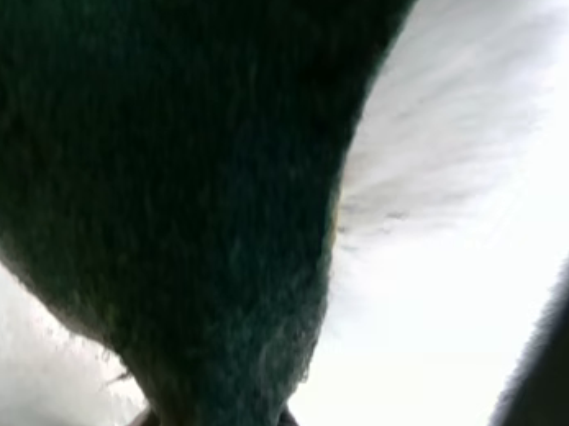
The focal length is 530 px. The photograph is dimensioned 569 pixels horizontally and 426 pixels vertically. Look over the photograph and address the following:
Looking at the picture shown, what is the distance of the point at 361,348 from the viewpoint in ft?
0.55

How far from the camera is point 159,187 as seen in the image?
68mm

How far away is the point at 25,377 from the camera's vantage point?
152mm

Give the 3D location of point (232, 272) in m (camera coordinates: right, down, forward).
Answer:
(-0.007, 0.008, 0.070)

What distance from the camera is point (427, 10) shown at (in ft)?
0.43

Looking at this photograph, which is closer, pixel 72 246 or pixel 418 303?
pixel 72 246

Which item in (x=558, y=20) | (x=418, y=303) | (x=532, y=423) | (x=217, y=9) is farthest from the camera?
(x=532, y=423)

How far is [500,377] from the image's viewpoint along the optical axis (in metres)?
0.18

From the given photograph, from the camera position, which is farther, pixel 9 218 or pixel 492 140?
pixel 492 140

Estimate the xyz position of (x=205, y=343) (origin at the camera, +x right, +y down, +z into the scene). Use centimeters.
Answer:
(-1.1, 1.7, 6.9)

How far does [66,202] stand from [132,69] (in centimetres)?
2.0

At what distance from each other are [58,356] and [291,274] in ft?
0.36

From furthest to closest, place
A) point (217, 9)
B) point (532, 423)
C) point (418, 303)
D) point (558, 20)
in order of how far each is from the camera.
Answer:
1. point (532, 423)
2. point (418, 303)
3. point (558, 20)
4. point (217, 9)

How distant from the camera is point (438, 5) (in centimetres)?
13.3

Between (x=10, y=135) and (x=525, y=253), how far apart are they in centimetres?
14.4

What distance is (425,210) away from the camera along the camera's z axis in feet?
0.50

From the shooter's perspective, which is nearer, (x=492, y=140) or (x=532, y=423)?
(x=492, y=140)

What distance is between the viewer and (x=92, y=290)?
70mm

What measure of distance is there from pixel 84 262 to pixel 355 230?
3.71 inches

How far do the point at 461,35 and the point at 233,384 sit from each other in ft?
0.34

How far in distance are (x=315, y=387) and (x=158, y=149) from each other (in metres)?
0.12

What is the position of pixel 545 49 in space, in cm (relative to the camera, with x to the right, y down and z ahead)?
(6.3, -4.0, 14.0)

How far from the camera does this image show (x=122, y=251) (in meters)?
0.07
